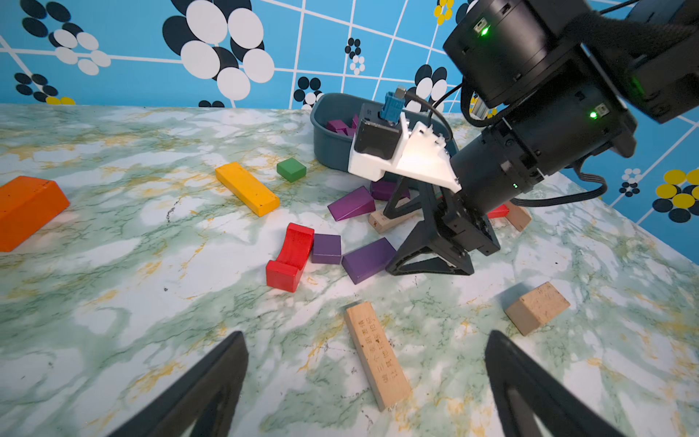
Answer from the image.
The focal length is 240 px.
Which one is farther, camera-wise: the tan bar at [376, 355] or the yellow bar at [247, 187]? -> yellow bar
Is the green cube at [290, 169] in excess of 200 millimetres from the lens? -> yes
Which would the camera see as farther away: the surface at [74, 171] or the surface at [362, 170]? -> surface at [74, 171]
how far away is the surface at [619, 228] from the camera in this shot
Measure in millimetres. -> 480
how about the surface at [109, 148], is it farther than 800 millimetres from the camera -> no
